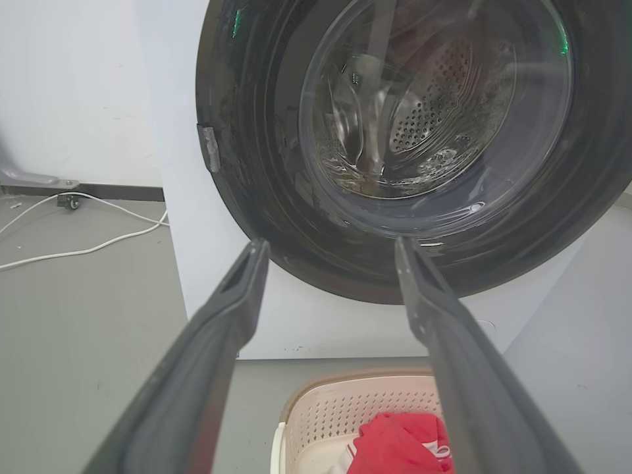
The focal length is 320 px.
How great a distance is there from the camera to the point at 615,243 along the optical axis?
107.3 cm

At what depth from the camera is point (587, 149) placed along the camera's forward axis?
0.345m

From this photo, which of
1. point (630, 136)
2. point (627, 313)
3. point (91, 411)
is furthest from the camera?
point (627, 313)

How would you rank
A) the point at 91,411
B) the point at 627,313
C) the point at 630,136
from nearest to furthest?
1. the point at 630,136
2. the point at 91,411
3. the point at 627,313

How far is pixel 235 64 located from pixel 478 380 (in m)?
0.329

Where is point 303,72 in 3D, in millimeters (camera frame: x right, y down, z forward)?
(-13, -171, 332)

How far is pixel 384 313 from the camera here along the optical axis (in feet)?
1.817

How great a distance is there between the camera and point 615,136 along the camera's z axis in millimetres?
328

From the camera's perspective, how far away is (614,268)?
0.952 metres

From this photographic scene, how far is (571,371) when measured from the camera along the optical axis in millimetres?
653

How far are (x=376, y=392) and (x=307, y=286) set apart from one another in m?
0.192

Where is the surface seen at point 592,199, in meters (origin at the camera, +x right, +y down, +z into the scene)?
(0.347, -0.046, 0.370)

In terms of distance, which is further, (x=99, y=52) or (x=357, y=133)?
(x=99, y=52)

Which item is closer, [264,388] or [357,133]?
[357,133]

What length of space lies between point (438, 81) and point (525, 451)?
1.356ft

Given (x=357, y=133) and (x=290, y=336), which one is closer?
(x=357, y=133)

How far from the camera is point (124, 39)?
2.722 ft

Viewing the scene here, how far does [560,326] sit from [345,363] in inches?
22.08

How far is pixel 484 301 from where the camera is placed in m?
0.546

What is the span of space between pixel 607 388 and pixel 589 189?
53.5 centimetres

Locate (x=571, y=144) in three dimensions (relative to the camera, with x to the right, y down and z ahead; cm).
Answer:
(30.2, -11.0, 35.1)

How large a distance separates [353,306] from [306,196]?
22.5cm

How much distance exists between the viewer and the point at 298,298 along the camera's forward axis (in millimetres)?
528
